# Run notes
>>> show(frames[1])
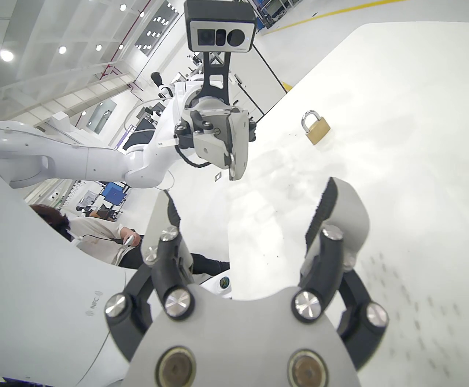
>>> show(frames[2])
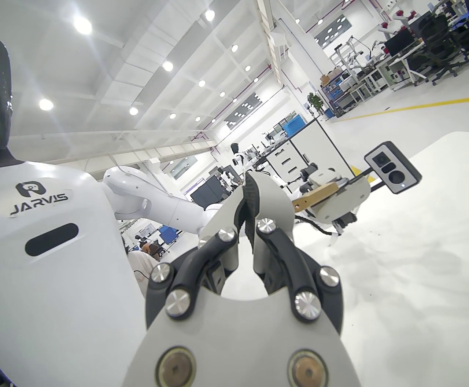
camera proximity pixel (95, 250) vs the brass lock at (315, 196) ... The brass lock at (315, 196).
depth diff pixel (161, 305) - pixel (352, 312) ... -21.5 centimeters.
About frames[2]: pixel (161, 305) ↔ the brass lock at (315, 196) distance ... 15.4 centimeters.
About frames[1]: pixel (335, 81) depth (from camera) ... 41.2 centimeters.
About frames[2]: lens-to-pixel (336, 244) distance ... 44.3 centimeters.
